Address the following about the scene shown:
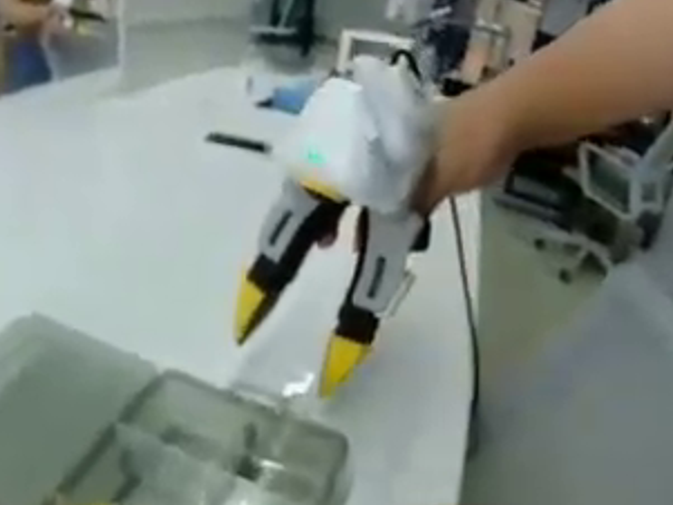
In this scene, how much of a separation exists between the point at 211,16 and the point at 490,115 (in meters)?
1.378

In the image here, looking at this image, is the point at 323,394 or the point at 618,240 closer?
the point at 323,394

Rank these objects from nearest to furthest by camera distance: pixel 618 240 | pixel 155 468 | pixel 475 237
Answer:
pixel 155 468 < pixel 475 237 < pixel 618 240

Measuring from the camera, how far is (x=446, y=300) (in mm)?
472

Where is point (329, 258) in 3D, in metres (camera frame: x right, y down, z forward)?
(-0.007, 0.006, 0.499)

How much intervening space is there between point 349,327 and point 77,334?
180 millimetres

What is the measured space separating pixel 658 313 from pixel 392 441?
7.69 inches

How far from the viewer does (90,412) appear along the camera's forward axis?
0.843 feet

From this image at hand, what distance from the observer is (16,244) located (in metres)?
0.421

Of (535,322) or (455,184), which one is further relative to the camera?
(535,322)

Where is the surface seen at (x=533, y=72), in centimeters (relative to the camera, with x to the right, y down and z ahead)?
(12.7, -11.6, 26.9)

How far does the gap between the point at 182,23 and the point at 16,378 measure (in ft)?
4.132

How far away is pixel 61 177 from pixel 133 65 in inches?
24.78

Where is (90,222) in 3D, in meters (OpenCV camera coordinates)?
(-0.274, -0.040, 0.484)

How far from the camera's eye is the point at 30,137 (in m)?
0.726

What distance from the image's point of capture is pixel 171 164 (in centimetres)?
66.5

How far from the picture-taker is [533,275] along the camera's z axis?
97.75 inches

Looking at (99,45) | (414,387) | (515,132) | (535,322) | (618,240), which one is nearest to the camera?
(515,132)

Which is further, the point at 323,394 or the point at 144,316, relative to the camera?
the point at 144,316

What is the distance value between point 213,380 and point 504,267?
2382 mm

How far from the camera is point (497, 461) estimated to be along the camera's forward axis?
296mm

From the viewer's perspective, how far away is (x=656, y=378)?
0.217m

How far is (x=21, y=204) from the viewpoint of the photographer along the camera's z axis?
0.497 meters
